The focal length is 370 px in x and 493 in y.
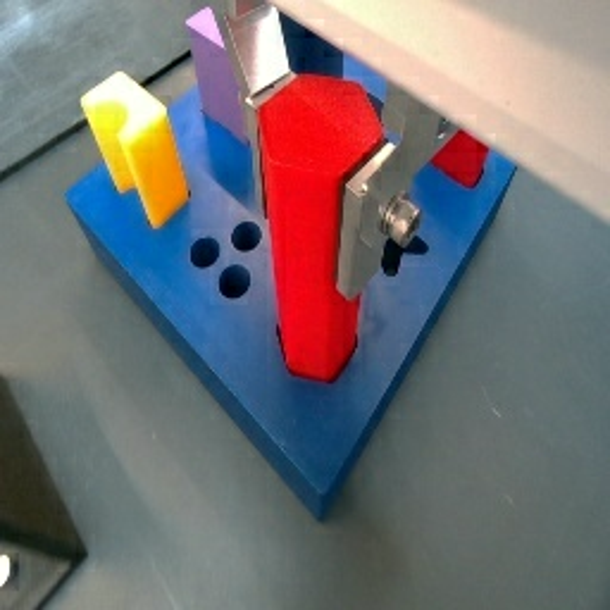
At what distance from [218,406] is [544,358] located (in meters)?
0.216

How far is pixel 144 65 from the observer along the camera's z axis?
1.263 ft

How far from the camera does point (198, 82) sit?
0.267 m

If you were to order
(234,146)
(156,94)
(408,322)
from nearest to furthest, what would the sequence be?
1. (408,322)
2. (234,146)
3. (156,94)

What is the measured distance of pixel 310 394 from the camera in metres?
0.187

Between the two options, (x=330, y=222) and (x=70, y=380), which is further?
(x=70, y=380)

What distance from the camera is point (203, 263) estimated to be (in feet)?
0.794

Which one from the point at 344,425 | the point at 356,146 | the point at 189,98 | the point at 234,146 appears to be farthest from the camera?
the point at 189,98

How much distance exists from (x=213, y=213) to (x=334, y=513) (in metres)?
0.156

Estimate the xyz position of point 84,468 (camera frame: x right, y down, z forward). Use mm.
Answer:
(-129, 74, 223)

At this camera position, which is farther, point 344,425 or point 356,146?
point 344,425

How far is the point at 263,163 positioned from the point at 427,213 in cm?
14.1

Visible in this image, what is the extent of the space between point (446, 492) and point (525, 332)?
10.6 centimetres

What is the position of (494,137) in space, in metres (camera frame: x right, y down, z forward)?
(0.037, -0.024, 0.069)

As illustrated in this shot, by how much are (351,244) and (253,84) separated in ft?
0.175

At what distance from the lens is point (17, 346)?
26.0cm

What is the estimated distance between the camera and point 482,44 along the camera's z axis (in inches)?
2.50

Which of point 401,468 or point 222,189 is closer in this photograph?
point 401,468

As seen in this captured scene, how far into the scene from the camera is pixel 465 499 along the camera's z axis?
0.688 ft

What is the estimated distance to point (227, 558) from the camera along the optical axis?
7.90 inches

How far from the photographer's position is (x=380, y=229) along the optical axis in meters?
0.119

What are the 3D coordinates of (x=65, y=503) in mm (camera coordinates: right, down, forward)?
(-136, 87, 215)

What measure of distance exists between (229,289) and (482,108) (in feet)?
0.599
